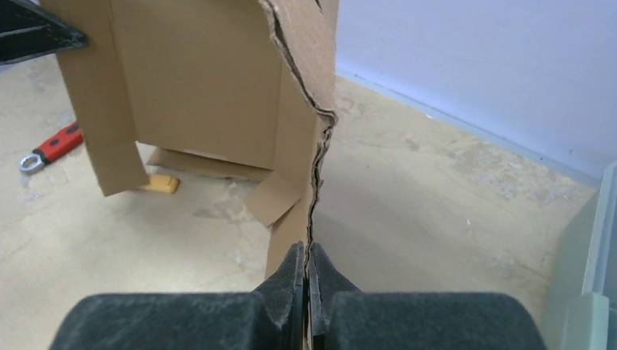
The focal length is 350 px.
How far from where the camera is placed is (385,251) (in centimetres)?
40.9

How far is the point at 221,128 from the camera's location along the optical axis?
1.353 feet

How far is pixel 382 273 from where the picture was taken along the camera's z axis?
0.394 meters

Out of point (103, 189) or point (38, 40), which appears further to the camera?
point (103, 189)

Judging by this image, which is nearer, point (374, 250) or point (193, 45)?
point (193, 45)

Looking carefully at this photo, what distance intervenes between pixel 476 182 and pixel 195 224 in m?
0.371

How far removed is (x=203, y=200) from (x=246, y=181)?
62 mm

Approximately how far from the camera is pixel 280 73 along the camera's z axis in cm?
36.2

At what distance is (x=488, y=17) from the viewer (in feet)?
1.427

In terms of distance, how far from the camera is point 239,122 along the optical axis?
406 mm

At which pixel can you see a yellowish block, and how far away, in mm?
(160, 183), 462 mm

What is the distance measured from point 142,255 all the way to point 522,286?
440 mm

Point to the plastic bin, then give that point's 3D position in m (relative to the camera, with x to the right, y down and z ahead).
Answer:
(598, 262), at (0.231, 0.069, 0.270)

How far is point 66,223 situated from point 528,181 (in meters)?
0.611

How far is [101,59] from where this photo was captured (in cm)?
35.8

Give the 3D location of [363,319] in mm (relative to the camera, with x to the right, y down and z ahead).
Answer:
(5, 14, 33)

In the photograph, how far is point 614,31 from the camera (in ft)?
1.206

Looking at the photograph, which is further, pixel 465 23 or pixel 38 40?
pixel 465 23

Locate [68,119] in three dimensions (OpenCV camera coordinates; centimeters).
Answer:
(-39.0, -9.1, 56.5)
